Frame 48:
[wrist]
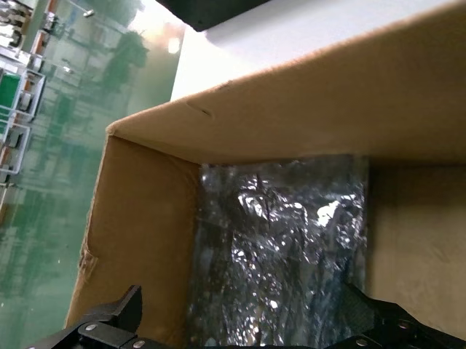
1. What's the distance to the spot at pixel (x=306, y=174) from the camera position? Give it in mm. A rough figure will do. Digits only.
229
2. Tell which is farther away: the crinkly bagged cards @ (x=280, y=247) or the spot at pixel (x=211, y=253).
spot at pixel (x=211, y=253)
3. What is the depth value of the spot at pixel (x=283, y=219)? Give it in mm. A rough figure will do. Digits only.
237
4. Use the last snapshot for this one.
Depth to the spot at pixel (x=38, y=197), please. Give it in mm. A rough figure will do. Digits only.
3727
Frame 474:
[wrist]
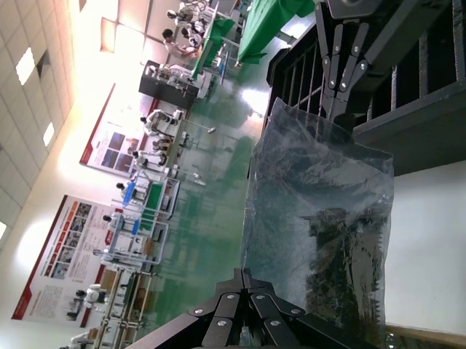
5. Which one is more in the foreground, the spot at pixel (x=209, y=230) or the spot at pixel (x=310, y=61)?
spot at pixel (x=310, y=61)
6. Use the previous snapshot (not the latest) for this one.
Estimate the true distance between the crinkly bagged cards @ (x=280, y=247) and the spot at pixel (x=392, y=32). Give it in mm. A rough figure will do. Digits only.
179
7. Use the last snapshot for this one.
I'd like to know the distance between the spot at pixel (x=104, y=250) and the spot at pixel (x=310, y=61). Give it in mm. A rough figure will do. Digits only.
6660
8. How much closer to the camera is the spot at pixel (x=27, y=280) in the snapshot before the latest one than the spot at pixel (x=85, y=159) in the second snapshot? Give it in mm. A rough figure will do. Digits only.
3497
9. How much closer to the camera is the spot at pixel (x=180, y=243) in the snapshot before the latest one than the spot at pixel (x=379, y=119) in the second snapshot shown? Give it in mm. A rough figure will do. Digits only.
58
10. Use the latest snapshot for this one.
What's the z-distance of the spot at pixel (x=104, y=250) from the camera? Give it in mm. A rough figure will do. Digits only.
6259
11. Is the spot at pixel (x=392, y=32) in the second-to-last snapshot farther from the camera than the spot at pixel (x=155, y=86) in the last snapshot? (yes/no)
No
